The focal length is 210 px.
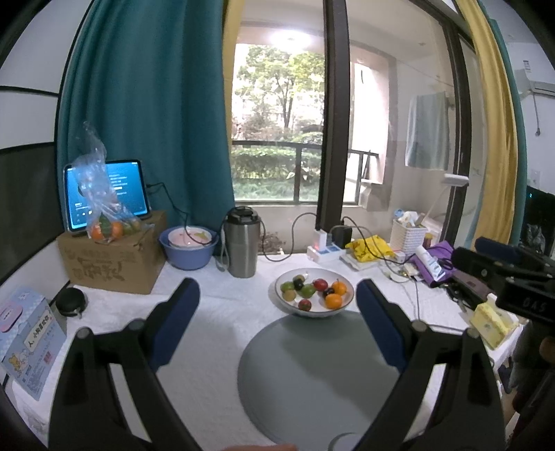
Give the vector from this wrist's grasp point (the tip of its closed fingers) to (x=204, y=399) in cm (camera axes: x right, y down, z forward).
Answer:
(-10.0, 21.1, 7.8)

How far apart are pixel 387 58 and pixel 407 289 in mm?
863

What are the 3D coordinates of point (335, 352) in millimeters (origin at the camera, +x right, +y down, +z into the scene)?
(103, 221, 307)

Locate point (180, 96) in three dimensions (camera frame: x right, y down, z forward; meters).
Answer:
(-0.260, -0.348, 0.462)

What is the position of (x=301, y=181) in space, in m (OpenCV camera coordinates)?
(0.092, -0.152, 0.756)

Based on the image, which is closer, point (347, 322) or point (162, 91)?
point (347, 322)

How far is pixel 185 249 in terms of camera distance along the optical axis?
47.6 centimetres

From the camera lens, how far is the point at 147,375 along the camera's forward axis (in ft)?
0.150

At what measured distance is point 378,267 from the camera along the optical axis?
0.582m

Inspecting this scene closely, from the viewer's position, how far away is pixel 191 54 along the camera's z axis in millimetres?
380

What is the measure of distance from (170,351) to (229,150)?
0.509 m

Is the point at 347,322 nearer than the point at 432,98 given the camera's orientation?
Yes

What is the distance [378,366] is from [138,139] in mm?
770

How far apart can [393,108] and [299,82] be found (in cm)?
39.5

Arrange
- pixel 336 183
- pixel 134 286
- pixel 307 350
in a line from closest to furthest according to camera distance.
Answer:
1. pixel 307 350
2. pixel 134 286
3. pixel 336 183

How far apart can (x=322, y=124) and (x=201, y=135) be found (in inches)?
16.51

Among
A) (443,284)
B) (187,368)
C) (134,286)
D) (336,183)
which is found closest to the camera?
(187,368)

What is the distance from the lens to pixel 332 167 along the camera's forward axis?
0.656m

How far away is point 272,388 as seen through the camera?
24.0cm

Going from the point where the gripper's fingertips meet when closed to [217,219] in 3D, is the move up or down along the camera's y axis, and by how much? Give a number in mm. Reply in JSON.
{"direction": "up", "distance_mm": 47}

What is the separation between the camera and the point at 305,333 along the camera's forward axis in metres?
0.353

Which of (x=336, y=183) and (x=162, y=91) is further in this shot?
(x=336, y=183)

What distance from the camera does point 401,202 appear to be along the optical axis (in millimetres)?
846

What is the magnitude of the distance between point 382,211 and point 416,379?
0.905m

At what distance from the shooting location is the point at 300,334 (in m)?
0.352

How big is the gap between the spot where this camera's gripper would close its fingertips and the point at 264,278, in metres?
0.418

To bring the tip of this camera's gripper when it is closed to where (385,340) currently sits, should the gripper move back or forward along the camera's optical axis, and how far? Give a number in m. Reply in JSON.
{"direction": "back", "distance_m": 0.055}
